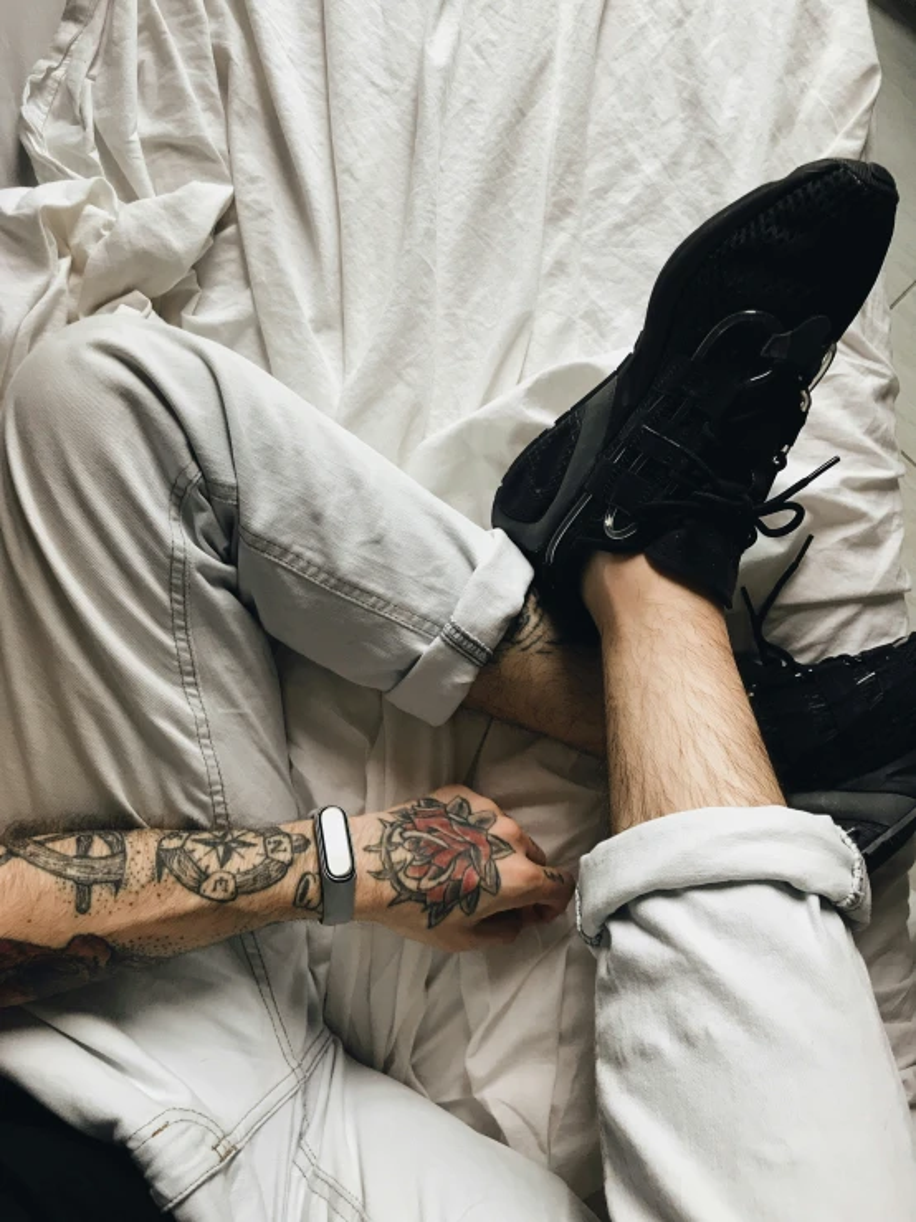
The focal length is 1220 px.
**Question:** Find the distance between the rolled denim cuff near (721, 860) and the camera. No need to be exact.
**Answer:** approx. 59 centimeters

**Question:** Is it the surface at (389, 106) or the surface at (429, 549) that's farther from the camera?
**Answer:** the surface at (389, 106)

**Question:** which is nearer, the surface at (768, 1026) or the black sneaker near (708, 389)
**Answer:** the surface at (768, 1026)

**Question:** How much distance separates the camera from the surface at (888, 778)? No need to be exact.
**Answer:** approx. 75 centimeters

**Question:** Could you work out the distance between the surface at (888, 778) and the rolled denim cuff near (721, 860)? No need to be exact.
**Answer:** approx. 21 centimeters

